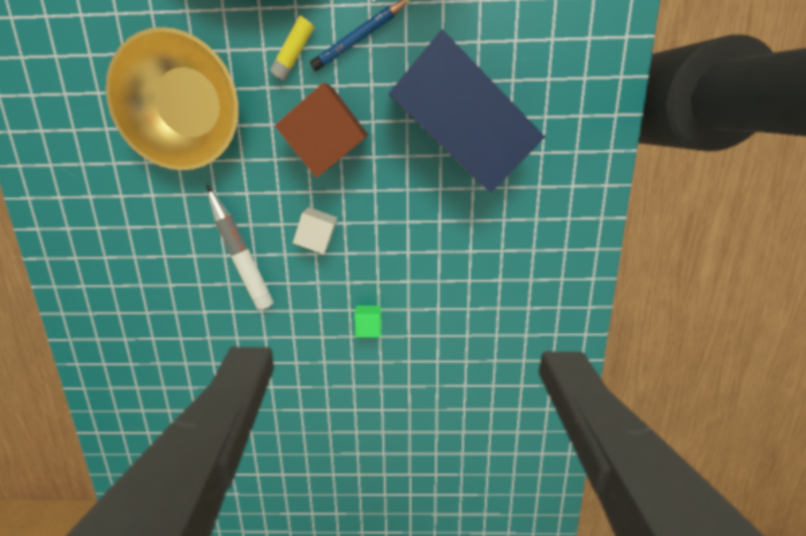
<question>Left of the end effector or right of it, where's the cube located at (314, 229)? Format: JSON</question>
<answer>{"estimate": "left"}</answer>
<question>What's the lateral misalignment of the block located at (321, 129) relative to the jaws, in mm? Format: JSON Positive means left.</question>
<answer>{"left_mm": 58}</answer>
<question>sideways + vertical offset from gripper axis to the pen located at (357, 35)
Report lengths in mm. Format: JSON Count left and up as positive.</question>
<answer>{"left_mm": 30, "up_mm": 80}</answer>
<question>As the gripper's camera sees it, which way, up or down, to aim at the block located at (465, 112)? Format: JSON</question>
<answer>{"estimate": "up"}</answer>
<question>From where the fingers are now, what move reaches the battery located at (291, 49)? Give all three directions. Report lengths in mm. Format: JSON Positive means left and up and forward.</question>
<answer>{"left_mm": 85, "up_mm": 70, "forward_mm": 338}</answer>
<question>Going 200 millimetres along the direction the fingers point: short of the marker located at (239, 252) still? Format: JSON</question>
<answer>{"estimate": true}</answer>
